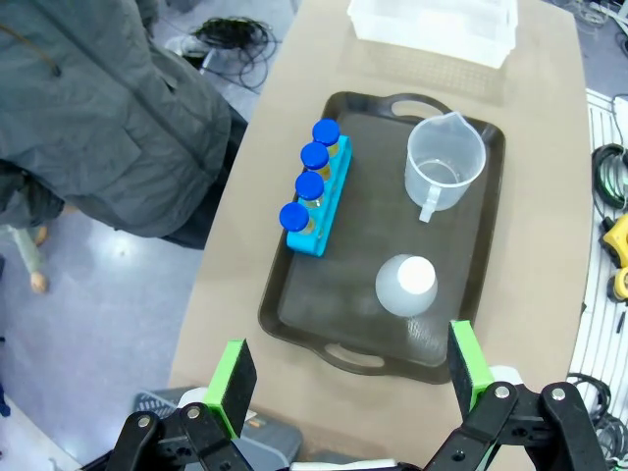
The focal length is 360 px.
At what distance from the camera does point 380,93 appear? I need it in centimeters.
55.8 cm
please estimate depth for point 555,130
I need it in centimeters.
49.3 cm
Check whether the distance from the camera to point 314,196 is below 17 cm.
no
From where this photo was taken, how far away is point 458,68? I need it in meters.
0.545 m
